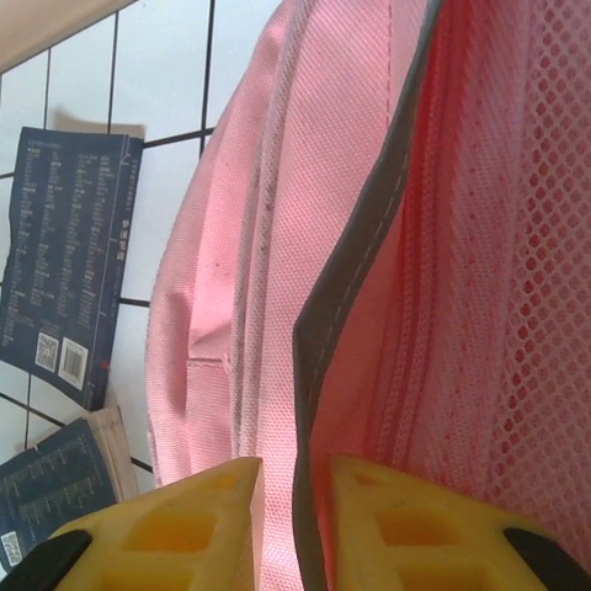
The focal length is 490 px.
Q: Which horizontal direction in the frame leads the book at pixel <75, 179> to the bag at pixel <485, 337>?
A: right
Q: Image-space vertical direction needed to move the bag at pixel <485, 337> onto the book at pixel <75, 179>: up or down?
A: up
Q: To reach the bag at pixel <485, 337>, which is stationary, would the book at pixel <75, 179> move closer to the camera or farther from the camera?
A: closer
